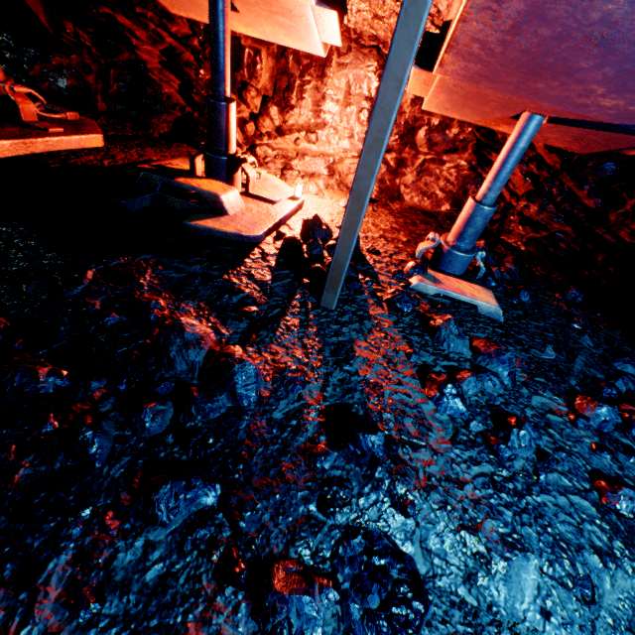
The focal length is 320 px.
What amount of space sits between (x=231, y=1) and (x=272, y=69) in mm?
2307

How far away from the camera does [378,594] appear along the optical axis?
1102mm

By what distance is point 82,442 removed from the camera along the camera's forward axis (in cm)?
124

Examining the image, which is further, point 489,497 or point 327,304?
point 327,304

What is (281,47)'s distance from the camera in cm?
428

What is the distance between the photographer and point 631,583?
140 centimetres

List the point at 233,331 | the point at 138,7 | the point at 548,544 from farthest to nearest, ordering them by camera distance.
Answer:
1. the point at 138,7
2. the point at 233,331
3. the point at 548,544

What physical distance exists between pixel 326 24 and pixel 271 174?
2.49 m

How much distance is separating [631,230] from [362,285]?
15.2 feet

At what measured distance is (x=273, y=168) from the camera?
492 cm

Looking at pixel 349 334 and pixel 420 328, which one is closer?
pixel 349 334

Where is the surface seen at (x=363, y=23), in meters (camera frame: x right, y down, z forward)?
(0.55, -3.54, 3.82)

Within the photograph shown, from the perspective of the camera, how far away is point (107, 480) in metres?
1.21

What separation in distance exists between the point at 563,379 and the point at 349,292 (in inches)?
68.4

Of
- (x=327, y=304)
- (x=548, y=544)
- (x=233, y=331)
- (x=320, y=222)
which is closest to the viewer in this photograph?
(x=548, y=544)

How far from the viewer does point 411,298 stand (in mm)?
2459

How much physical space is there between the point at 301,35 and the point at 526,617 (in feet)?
13.2

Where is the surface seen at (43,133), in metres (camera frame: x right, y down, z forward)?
(-3.04, -2.04, 3.51)

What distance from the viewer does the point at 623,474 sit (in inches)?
72.6

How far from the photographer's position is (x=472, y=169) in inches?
185

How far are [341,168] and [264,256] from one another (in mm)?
3141

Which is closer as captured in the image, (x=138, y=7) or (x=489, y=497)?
(x=489, y=497)

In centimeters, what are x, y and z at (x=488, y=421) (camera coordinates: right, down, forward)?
(99, 60, 184)
